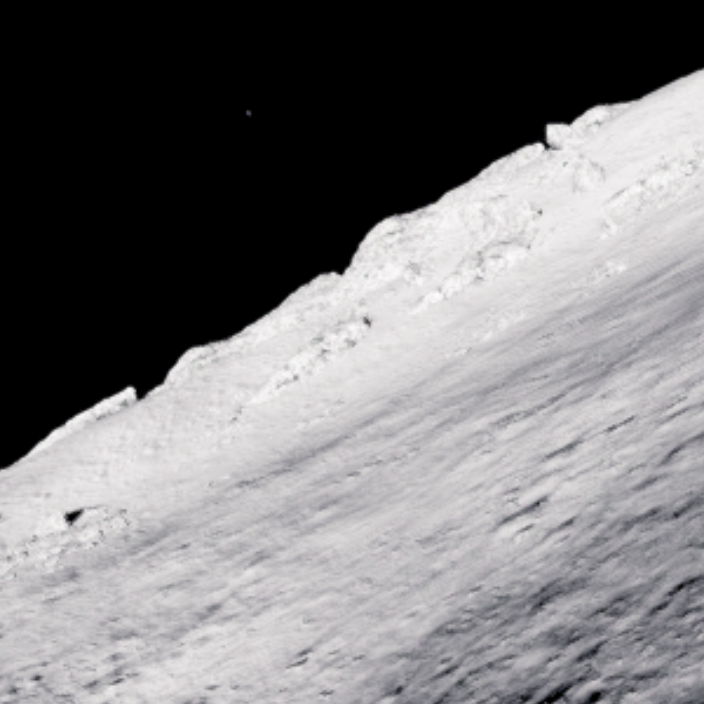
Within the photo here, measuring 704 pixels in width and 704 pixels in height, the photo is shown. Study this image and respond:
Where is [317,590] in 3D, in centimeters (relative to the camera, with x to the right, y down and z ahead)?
(-109, 801, 2473)

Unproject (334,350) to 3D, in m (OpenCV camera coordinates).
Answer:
(-1.17, 0.16, 66.63)

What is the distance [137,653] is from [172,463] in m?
33.0

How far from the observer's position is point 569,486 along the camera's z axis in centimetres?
1808

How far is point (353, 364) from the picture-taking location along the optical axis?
64.0 m

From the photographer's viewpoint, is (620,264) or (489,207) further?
(489,207)

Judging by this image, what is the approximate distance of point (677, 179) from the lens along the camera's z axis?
58.4 meters

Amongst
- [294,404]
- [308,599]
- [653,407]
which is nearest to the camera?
[653,407]

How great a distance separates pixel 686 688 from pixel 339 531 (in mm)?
22453

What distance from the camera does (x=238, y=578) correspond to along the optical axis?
30.9 meters

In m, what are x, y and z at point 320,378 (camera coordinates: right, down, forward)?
(-2.34, 2.52, 64.71)

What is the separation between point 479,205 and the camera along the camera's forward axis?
77863 mm

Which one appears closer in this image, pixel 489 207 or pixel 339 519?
pixel 339 519

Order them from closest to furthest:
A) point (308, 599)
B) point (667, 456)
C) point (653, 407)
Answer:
point (667, 456), point (653, 407), point (308, 599)

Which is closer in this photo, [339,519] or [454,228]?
[339,519]

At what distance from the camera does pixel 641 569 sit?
438 inches

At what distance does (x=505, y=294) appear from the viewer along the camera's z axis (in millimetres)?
60016

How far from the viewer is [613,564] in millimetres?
12132

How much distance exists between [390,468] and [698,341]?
15279mm

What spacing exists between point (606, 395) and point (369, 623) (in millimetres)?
10442

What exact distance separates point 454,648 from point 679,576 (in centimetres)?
559

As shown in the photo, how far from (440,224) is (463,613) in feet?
225

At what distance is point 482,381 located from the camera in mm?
41677
